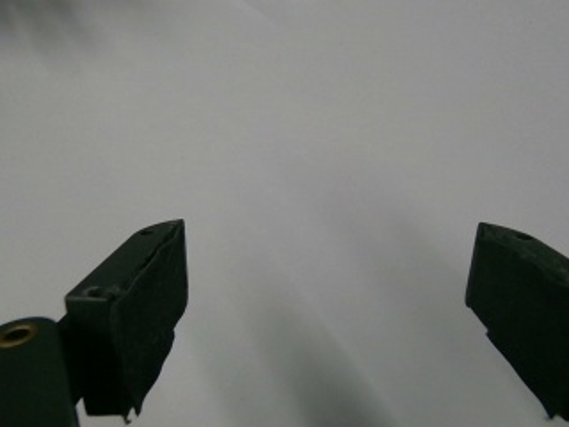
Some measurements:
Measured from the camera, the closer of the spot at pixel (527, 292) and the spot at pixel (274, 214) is the spot at pixel (527, 292).
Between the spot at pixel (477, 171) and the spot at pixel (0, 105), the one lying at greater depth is the spot at pixel (0, 105).
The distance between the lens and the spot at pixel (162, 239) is 9 centimetres.
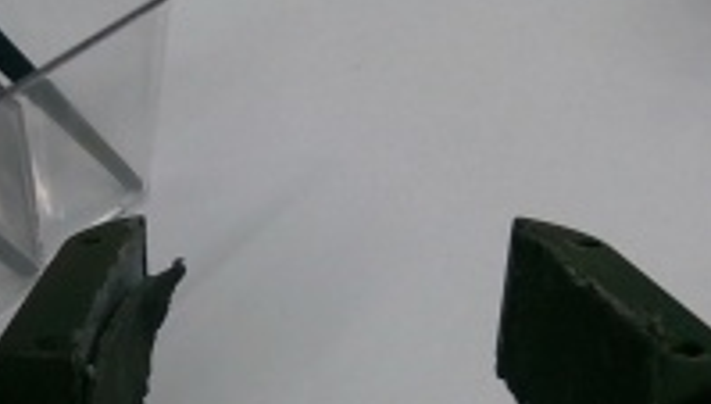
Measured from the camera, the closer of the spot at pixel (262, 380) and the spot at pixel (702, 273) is the spot at pixel (262, 380).
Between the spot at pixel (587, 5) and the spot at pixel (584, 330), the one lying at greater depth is the spot at pixel (587, 5).
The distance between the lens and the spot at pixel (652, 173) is 29 centimetres.
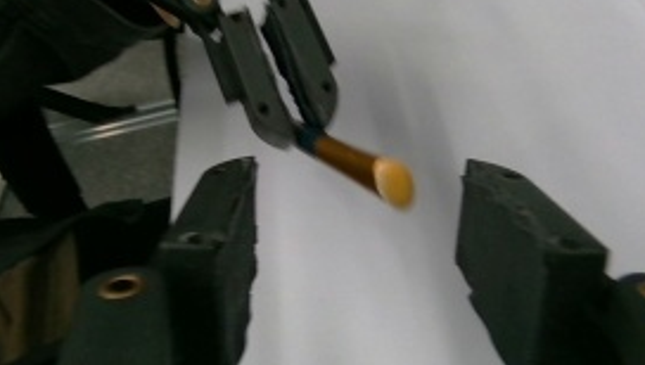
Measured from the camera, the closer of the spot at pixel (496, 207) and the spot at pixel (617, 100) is the spot at pixel (496, 207).
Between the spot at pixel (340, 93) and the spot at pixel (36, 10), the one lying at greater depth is the spot at pixel (340, 93).
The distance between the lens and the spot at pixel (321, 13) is 34 centimetres.
